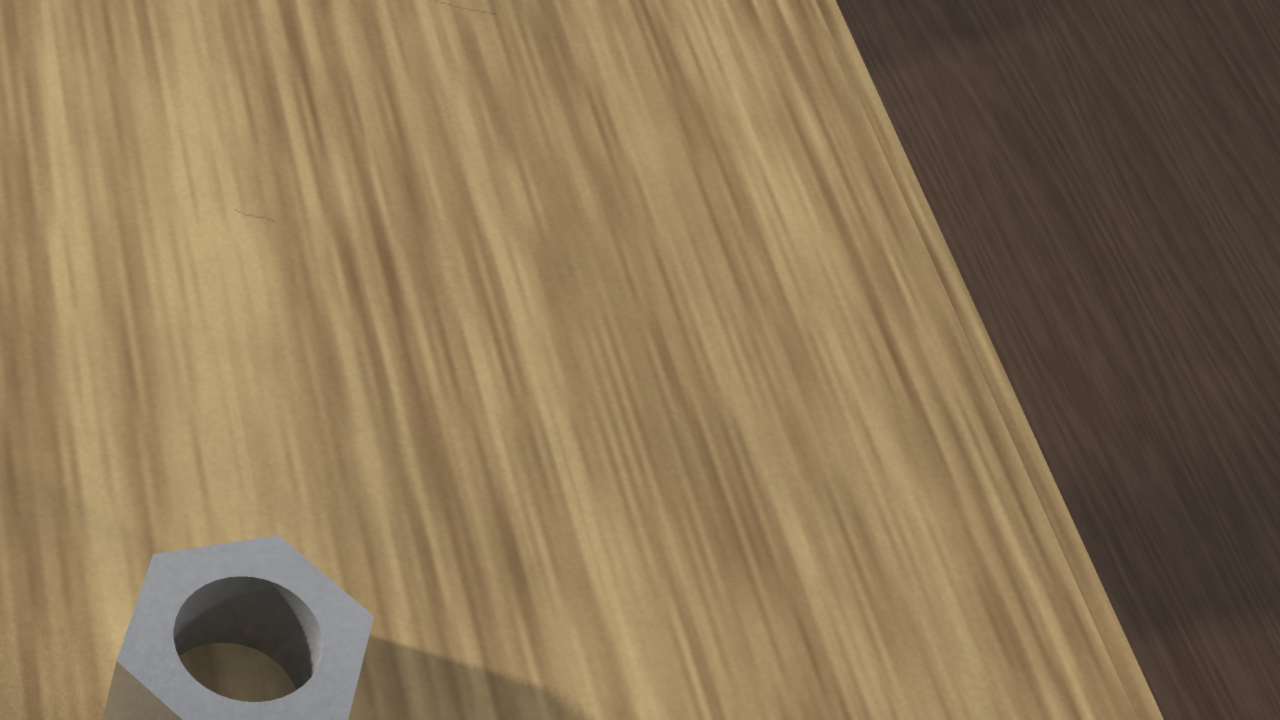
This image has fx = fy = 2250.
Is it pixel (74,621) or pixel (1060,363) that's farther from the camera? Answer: Pixel (1060,363) is further.
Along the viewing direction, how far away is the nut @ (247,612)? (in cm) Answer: Roughly 26 centimetres from the viewpoint.
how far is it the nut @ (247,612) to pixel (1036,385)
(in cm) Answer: The distance is about 141 centimetres.
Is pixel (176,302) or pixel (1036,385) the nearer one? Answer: Pixel (176,302) is closer to the camera.
